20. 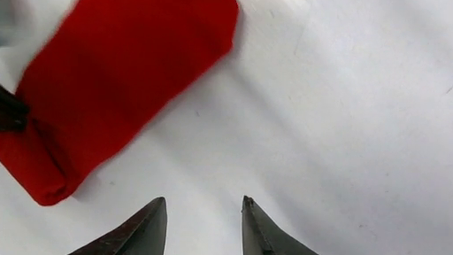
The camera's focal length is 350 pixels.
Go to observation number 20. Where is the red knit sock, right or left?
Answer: Left
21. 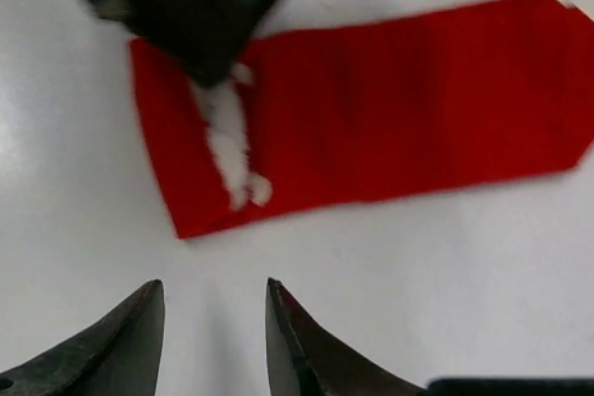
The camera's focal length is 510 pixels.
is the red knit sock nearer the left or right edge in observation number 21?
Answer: Right
